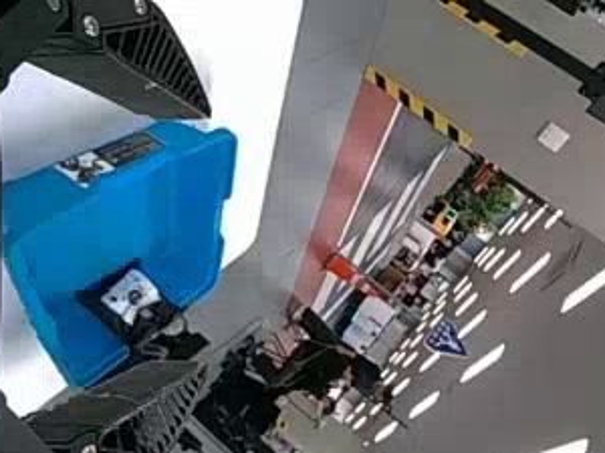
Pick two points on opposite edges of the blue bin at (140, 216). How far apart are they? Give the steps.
Physical size ≈ 23.9 cm
Edges: (21, 294), (220, 215)
Size in pixels = √((220 − 21)² + (294 − 215)²) = 214 px
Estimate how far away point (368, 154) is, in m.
3.91
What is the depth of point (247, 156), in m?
0.67
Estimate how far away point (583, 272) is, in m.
5.29
